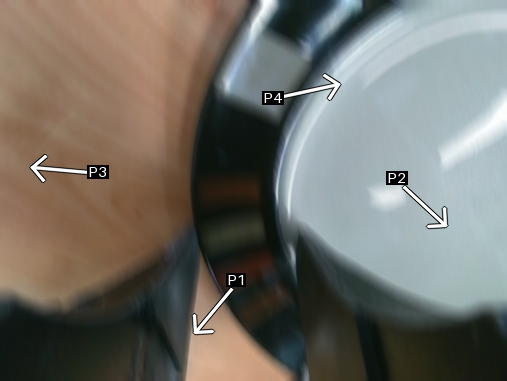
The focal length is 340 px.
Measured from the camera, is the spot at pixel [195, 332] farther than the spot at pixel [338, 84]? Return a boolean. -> true
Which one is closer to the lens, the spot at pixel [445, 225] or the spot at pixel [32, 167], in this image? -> spot at pixel [32, 167]
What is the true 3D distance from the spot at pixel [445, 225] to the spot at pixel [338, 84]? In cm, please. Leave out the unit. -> 8.4
